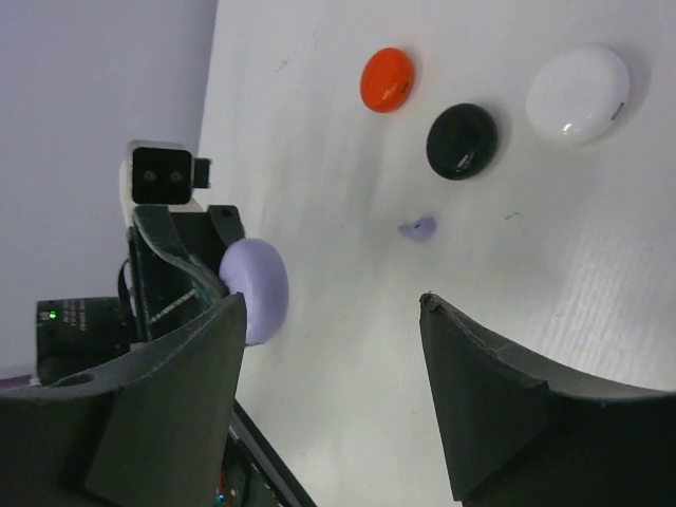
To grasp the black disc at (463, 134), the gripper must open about 0.046 m.
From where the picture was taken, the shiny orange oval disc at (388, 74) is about 0.313 m away.
